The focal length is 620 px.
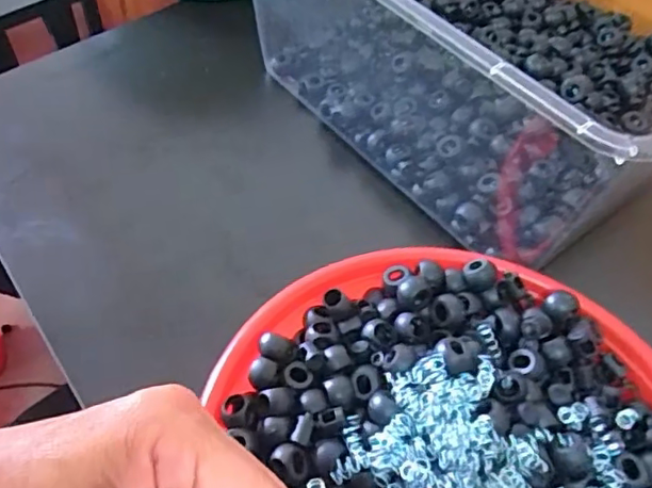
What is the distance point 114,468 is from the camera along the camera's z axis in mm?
178

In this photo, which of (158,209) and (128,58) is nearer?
(158,209)

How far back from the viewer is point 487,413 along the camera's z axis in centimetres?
29.5

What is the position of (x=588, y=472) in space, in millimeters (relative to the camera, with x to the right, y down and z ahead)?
(114, 100, 295)

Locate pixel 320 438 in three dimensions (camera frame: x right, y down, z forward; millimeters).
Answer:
(-5, 89, 293)

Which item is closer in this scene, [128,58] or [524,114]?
[524,114]

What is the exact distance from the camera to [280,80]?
46.7 cm

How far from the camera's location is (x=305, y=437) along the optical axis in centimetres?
29.2

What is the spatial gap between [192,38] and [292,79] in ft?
0.322

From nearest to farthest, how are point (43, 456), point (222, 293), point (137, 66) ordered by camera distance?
point (43, 456), point (222, 293), point (137, 66)

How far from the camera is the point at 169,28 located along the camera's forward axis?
499 millimetres

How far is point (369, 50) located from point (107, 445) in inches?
14.67

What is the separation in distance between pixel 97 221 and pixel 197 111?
0.120 m

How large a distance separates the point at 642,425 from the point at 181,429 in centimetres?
23.4

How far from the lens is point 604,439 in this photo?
302 mm

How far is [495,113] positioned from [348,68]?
4.91 inches

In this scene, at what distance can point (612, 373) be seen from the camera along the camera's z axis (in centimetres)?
33.4

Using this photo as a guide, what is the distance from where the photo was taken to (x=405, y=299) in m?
0.336

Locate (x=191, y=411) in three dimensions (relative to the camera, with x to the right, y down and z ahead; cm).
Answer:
(-4.2, 5.1, 19.0)

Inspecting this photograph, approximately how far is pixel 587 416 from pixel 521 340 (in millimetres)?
45

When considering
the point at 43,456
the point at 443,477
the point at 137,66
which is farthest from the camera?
the point at 137,66

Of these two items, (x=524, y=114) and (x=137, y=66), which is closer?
(x=524, y=114)

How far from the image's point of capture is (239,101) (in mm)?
464
